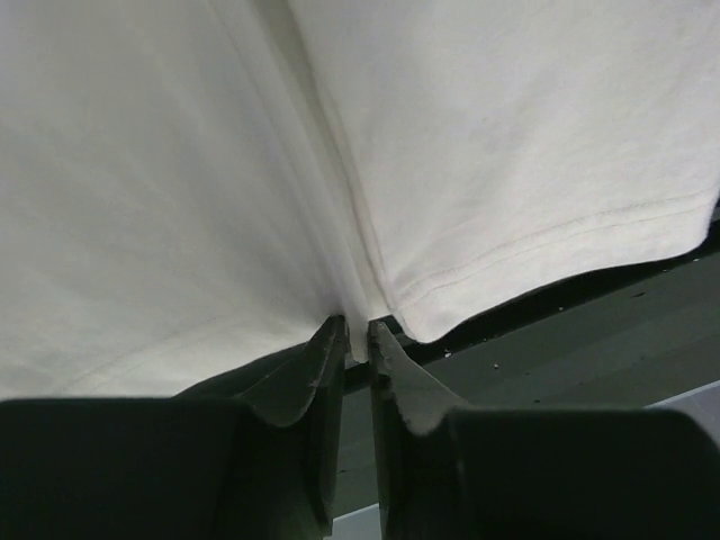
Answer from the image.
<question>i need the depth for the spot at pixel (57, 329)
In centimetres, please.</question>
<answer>The spot at pixel (57, 329) has a depth from the camera of 13.5cm.</answer>
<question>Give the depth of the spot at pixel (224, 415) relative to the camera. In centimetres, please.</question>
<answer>The camera sees the spot at pixel (224, 415) at a depth of 3.6cm.</answer>
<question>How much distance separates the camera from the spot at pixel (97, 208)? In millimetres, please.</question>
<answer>The camera is separated from the spot at pixel (97, 208) by 113mm.</answer>
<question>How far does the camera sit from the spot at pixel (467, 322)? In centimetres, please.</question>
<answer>The estimated depth of the spot at pixel (467, 322) from the camera is 17.9cm.</answer>
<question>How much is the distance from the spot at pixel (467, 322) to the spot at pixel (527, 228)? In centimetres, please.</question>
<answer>Taking depth into account, the spot at pixel (467, 322) and the spot at pixel (527, 228) are 5.0cm apart.</answer>
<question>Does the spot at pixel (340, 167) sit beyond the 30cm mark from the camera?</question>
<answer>no</answer>
